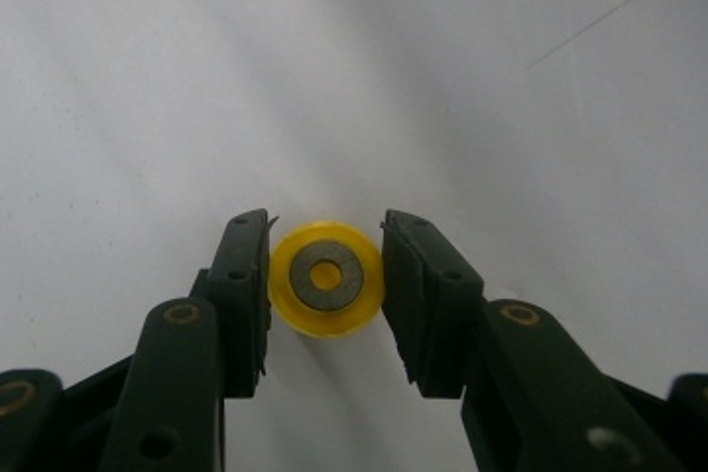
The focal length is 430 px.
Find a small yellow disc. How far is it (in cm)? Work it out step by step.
Position in the image: (331, 321)
Opposite edges: (326, 221), (326, 337)
Apparent size = 337 − 221 = 116 px
Physical size ≈ 2.4 cm
Distance = focal length × physical size ÷ apparent size = 430 × 2.4 ÷ 116 = 8.9 cm
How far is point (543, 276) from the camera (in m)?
0.13
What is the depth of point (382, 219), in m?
0.13
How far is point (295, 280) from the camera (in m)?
0.09
